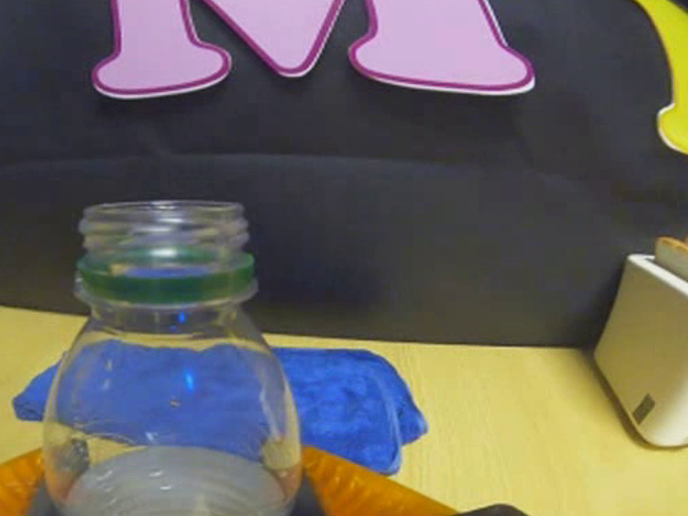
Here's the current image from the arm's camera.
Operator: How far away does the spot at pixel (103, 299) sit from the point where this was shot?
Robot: About 77 mm from the camera.
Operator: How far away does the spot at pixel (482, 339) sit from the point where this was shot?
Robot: About 488 mm from the camera.
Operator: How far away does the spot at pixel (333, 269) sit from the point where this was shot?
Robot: About 442 mm from the camera.
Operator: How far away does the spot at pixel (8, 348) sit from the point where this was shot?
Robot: About 368 mm from the camera.
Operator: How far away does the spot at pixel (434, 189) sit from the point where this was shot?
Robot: About 411 mm from the camera.
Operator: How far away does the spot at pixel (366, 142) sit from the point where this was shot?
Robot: About 388 mm from the camera.
